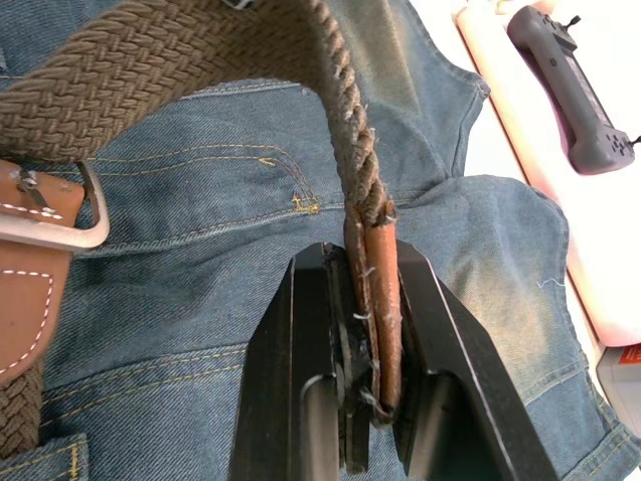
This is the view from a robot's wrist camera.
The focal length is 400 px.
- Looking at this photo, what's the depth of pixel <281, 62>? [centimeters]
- 10.3 centimeters
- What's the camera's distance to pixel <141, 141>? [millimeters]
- 179 millimeters
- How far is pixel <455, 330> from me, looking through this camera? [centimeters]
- 6.3 centimeters
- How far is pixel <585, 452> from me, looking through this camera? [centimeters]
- 34.5 centimeters
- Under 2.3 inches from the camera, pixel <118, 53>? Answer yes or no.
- No
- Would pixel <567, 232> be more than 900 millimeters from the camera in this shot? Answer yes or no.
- No
